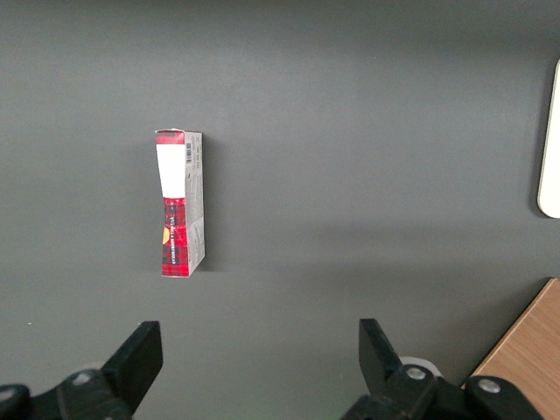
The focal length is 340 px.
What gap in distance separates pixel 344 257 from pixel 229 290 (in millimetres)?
203

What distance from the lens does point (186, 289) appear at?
0.578 meters

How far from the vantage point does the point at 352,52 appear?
49.8 cm

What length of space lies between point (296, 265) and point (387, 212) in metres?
0.173

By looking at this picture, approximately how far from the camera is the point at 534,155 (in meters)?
0.533

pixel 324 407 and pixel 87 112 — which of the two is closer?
pixel 87 112

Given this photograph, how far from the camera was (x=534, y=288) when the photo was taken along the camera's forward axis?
1.905 feet

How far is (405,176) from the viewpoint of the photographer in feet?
1.767

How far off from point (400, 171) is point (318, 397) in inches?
17.09

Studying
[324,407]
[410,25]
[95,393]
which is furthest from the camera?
[324,407]

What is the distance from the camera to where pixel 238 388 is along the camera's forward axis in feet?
2.034

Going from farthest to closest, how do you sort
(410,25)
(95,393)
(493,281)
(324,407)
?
(324,407) > (493,281) > (410,25) > (95,393)

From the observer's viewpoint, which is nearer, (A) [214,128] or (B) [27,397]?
(B) [27,397]

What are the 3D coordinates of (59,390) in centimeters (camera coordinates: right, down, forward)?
(-6.2, 4.9, 9.3)

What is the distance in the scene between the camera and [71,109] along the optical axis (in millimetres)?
512

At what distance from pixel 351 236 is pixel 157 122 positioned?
356 mm

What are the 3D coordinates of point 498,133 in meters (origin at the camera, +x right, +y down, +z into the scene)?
(0.336, -0.126, 0.525)

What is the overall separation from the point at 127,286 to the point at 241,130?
0.326 metres

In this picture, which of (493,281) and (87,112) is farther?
(493,281)

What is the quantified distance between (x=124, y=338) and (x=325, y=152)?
1.687 ft

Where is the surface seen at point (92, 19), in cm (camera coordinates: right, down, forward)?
(-27.5, -28.2, 48.8)

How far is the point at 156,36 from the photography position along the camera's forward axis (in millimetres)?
492

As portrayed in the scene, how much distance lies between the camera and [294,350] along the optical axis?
606 mm
